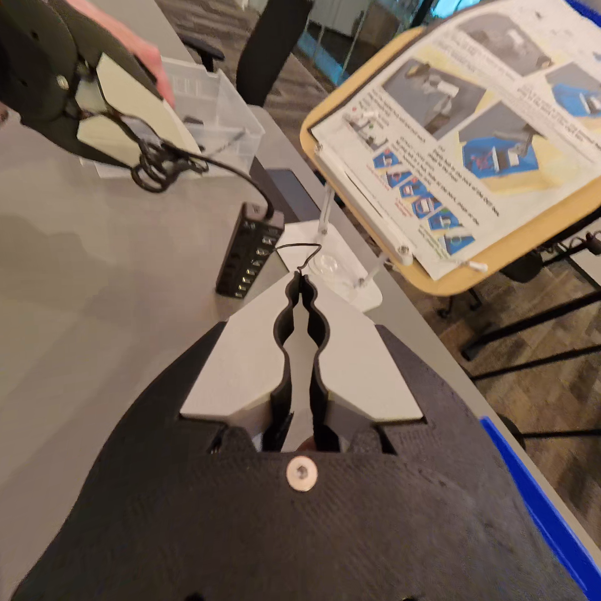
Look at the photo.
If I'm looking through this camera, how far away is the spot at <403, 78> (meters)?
Approx. 0.345 m
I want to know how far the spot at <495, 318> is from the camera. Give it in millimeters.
Approx. 2039 mm
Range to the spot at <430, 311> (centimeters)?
Approx. 179.0 cm
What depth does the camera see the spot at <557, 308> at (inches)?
Approx. 56.0 in
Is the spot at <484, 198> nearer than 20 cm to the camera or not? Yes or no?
No
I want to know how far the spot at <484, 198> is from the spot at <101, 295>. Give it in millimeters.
Approx. 484 mm
